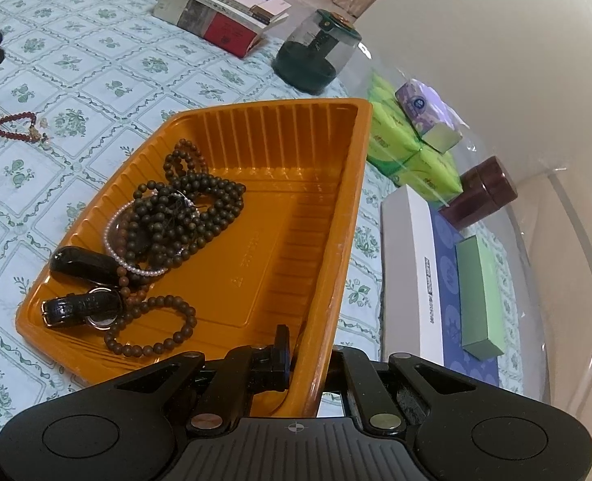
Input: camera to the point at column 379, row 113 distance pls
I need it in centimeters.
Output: 46.9 cm
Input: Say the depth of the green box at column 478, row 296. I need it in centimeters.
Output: 37.9 cm
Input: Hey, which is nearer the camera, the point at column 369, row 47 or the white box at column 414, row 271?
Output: the white box at column 414, row 271
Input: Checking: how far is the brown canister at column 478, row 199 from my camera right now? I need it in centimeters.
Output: 56.1 cm
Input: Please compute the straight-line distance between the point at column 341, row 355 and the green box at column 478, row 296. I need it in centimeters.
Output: 37.9 cm
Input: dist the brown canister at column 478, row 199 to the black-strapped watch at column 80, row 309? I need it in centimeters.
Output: 67.7 cm
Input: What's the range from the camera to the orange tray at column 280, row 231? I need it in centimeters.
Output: 23.5 cm
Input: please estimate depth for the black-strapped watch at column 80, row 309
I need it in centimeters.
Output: 16.1 cm
